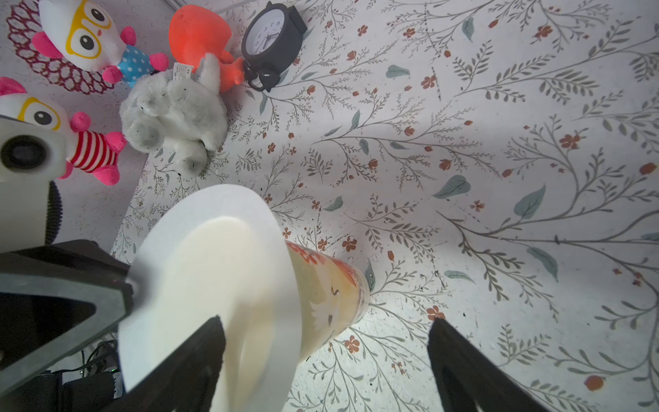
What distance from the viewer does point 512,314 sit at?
189 mm

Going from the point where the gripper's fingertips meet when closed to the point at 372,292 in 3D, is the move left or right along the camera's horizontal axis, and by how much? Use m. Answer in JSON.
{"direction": "right", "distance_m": 0.048}

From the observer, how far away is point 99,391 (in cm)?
35.9

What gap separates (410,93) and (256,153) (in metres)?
0.248

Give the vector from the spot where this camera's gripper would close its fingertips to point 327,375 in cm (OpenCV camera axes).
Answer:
(0.0, 12.1, 15.0)

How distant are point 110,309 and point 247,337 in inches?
2.95

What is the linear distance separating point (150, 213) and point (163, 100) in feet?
0.837

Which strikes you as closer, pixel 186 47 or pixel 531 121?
pixel 531 121

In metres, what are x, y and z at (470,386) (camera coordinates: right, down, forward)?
(0.044, 0.052, 0.070)

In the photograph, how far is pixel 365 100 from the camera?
0.310m

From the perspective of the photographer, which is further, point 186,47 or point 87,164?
point 87,164

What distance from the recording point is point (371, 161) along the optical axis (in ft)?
0.932

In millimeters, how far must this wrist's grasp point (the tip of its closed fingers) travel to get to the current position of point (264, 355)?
29

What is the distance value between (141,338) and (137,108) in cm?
36.3

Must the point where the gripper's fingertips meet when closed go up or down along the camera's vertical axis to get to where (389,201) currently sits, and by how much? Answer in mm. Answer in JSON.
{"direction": "up", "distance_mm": 51}

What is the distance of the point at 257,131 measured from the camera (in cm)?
39.7

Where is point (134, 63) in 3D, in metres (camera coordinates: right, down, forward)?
(-0.434, -0.291, 0.519)

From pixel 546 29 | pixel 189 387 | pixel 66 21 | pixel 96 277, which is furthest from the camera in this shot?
pixel 66 21

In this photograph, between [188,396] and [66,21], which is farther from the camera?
[66,21]

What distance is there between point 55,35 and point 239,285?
638 millimetres

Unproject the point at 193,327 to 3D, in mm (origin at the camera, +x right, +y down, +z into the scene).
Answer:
(-70, 61, 121)

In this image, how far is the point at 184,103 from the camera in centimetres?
36.3

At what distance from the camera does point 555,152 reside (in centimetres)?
20.3

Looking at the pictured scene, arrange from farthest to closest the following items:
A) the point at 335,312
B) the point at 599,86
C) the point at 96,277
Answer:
1. the point at 599,86
2. the point at 335,312
3. the point at 96,277

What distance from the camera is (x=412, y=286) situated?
22.9 cm

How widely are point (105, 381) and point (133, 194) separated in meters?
0.367

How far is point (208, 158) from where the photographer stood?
444 millimetres
